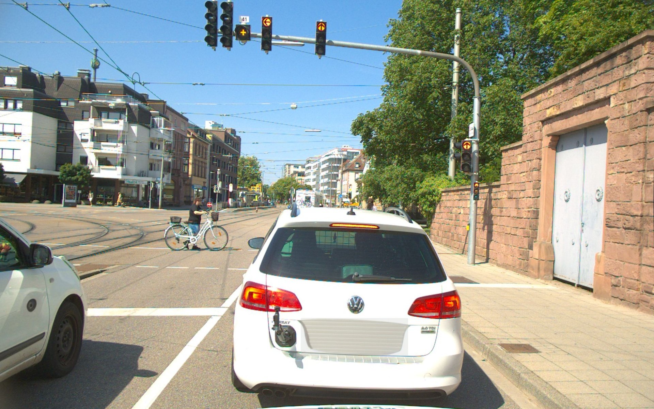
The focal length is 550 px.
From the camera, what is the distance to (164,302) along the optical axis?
26.2 ft

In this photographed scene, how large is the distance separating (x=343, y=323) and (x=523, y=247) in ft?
33.0

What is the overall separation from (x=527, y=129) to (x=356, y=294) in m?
10.2

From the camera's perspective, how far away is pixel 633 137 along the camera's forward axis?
831 centimetres

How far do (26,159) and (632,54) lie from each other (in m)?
68.2

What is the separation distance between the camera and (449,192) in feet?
65.7

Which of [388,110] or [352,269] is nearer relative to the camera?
[352,269]

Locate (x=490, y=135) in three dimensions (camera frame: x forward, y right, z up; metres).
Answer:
(21.43, 6.16, 2.45)

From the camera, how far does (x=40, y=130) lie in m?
65.5

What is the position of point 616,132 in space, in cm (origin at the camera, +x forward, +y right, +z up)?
(883, 455, 104)

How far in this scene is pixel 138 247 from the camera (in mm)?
16605

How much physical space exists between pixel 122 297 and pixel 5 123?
216ft

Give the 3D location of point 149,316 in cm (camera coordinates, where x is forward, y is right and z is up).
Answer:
(694, -231, -138)

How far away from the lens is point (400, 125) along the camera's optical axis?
25638mm

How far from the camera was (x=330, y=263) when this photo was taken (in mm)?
3571

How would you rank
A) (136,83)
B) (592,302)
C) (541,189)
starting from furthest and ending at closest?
(136,83)
(541,189)
(592,302)

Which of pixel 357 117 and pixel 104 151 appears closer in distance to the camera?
pixel 357 117

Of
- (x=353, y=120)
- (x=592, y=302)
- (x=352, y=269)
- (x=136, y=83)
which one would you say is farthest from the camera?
(x=353, y=120)

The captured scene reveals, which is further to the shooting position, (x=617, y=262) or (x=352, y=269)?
(x=617, y=262)

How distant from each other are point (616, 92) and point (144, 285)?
840 cm

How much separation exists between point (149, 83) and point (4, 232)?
17409 millimetres

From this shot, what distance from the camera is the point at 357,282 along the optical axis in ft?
11.7

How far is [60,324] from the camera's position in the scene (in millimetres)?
4520
